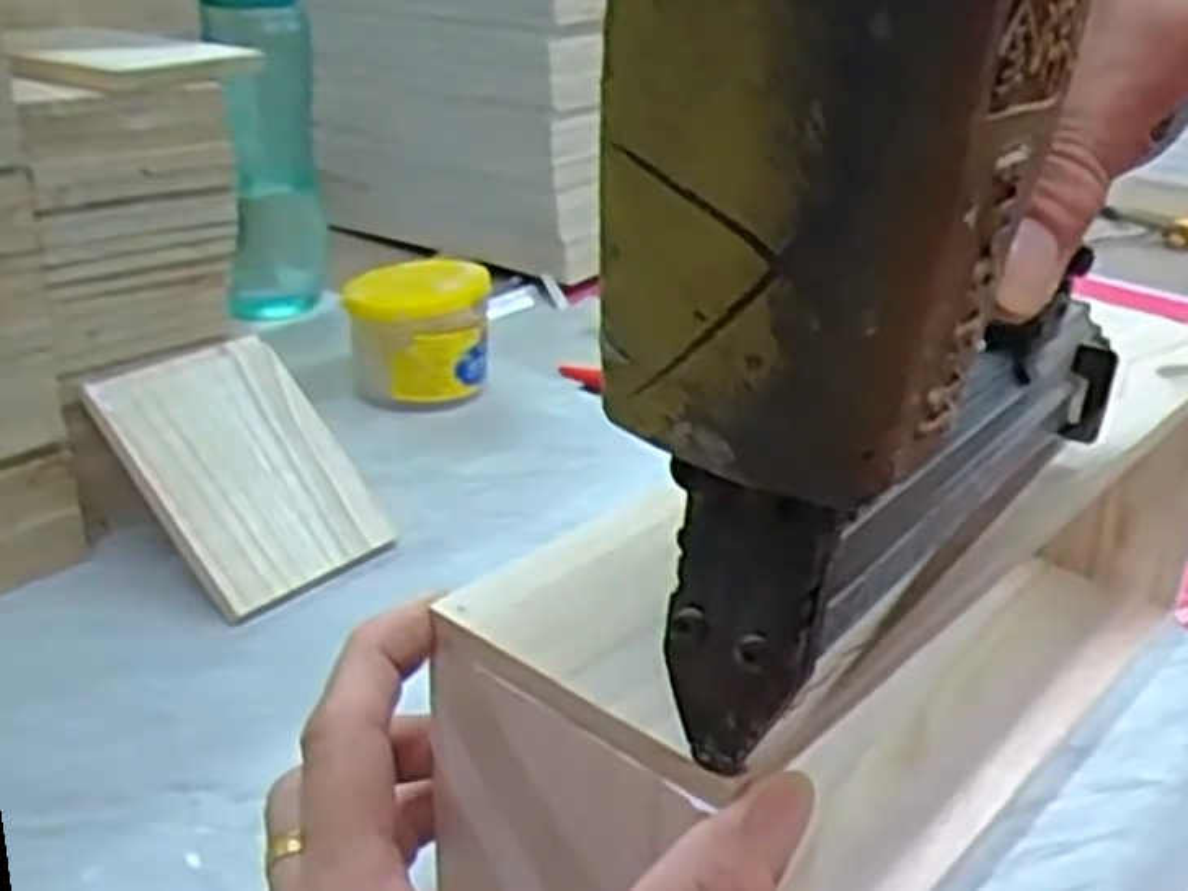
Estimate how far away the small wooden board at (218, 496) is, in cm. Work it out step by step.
Edges: (163, 360), (312, 586)
True size ≈ 11.7 cm
Size in the image = √((312 - 163)² + (586 - 360)²) = 271 px
Focal length ≈ 1250 px
Depth = focal length · true size / size in the image = 1250 · 11.7 / 271 = 54.0 cm
